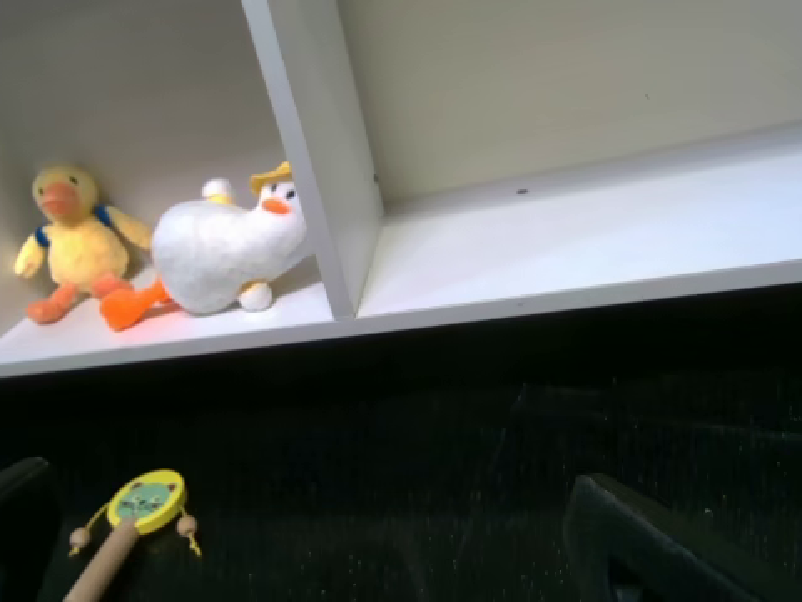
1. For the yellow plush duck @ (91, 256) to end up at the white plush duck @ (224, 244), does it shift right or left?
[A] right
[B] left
A
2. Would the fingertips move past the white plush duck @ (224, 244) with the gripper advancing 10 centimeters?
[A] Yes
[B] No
B
